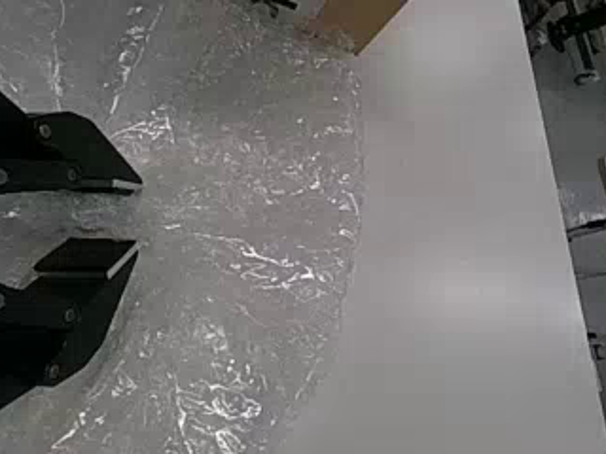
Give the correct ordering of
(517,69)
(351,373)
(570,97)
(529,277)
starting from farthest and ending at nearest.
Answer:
(570,97), (517,69), (529,277), (351,373)

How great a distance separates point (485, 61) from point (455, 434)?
0.352 meters

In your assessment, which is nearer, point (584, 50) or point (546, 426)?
point (546, 426)

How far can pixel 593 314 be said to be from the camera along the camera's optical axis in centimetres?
186.8

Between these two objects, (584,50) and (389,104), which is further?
(584,50)

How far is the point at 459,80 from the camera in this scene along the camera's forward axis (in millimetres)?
379

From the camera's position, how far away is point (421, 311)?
0.871ft

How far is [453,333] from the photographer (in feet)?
0.904

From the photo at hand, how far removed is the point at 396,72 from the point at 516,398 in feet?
0.860

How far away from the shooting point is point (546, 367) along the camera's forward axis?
1.037 feet

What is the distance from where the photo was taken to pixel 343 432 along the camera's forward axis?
209mm

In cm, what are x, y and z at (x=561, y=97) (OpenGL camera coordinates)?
(169.8, 85.5, -266.1)

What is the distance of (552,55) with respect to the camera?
2757 millimetres

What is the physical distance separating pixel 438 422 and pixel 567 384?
0.153 m

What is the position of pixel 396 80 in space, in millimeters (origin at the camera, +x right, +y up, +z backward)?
(75, 119, -330)

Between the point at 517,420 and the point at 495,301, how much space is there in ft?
0.271

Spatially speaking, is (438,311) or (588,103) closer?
(438,311)

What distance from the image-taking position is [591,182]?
257.5 cm

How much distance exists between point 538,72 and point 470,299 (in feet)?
9.373

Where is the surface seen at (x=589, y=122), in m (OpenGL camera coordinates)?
(1.982, 0.729, -2.796)

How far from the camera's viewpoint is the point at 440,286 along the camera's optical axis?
0.925 ft

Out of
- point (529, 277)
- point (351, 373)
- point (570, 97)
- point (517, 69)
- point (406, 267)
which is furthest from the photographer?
point (570, 97)

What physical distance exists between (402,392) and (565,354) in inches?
7.33
